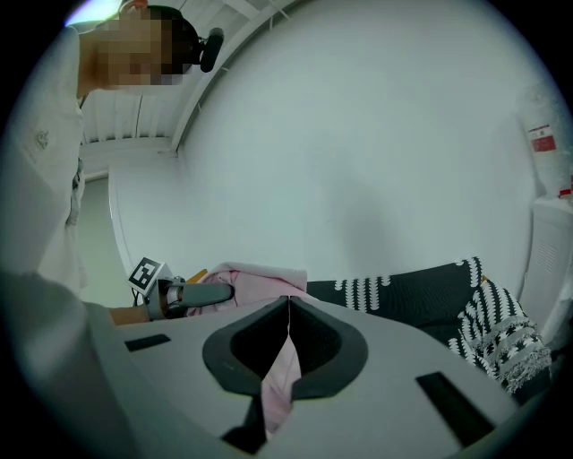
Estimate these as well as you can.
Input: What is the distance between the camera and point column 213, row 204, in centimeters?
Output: 131.8 cm
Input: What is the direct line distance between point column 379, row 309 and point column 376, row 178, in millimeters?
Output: 666 mm
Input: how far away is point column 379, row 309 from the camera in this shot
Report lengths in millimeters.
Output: 574 mm
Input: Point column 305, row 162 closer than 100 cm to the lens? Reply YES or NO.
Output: YES
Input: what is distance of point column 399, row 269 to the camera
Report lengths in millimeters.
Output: 570 mm
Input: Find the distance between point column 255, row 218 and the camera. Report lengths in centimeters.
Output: 102.1 cm
